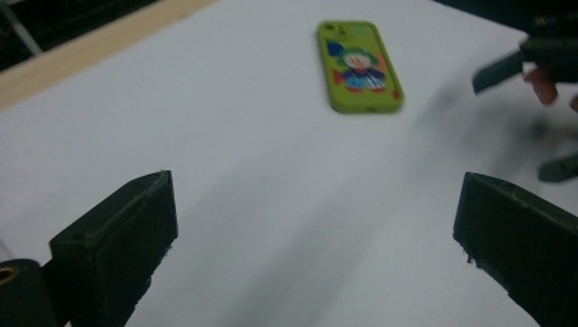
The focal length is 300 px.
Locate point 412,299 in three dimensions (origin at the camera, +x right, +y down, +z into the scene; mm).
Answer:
(85, 94, 203)

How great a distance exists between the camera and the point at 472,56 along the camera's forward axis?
1.179 ft

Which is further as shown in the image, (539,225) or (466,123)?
(466,123)

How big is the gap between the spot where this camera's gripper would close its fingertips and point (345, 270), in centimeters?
12.5

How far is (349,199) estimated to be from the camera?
0.244 m

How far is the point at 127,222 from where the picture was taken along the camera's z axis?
66 millimetres

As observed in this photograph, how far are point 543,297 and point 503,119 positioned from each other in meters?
0.299

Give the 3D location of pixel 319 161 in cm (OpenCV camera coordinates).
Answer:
(2.7, -0.2, 26.5)

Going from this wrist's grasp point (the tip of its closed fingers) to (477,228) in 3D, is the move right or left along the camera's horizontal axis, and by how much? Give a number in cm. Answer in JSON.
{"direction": "right", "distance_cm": 4.3}

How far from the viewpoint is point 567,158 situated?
0.640 feet

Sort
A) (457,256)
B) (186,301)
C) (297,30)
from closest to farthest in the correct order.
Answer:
(186,301) < (457,256) < (297,30)

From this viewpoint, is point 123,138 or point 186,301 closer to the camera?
point 186,301

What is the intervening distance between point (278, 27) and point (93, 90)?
225 mm

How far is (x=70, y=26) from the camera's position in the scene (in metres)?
1.486

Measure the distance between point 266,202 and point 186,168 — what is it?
77 mm

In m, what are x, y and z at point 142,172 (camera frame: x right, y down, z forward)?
(-0.125, 0.007, 0.251)

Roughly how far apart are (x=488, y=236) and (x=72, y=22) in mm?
1986

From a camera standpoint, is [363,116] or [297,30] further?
[297,30]

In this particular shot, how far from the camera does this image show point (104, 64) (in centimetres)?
32.6

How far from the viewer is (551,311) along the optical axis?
6.4 centimetres

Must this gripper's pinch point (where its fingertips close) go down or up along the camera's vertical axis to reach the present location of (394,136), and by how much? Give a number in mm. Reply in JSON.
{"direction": "up", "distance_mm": 33}

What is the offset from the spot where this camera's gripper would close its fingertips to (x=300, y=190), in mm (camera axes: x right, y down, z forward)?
(0, 15, 134)

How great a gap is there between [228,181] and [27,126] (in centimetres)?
20.0

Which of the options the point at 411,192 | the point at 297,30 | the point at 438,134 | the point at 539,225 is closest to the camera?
the point at 539,225

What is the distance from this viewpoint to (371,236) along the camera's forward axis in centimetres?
22.7

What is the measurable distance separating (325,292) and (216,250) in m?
0.083

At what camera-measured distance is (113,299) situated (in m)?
0.061
